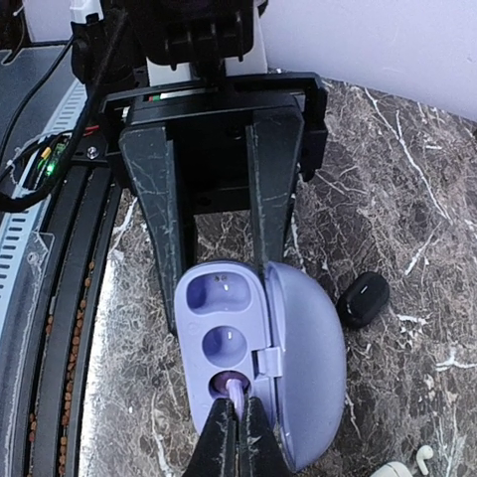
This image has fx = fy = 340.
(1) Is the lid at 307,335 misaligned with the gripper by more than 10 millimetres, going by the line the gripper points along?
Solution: Yep.
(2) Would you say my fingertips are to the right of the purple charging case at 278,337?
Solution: Nope.
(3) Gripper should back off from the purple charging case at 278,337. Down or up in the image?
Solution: Down.
